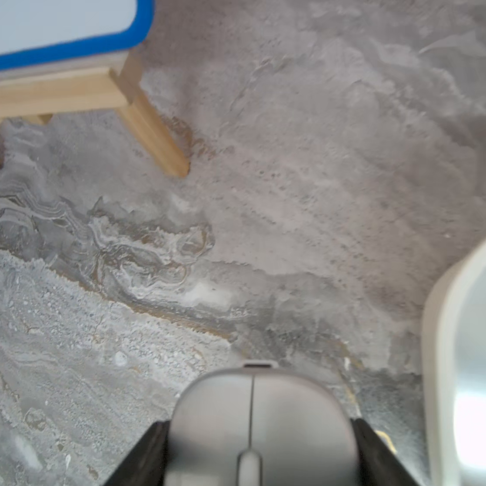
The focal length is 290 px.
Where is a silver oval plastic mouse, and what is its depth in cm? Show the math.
Pixel: (261, 440)
Edge pixels: (168, 441), (355, 441)
Apparent span = 355 - 168 = 187 px
Actual span ≈ 5.0 cm
Distance from the camera = focal length × actual span / apparent span = 290 × 5.0 / 187 = 7.8 cm
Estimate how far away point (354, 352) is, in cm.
17.2
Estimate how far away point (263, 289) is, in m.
0.188
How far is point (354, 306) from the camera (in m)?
0.174
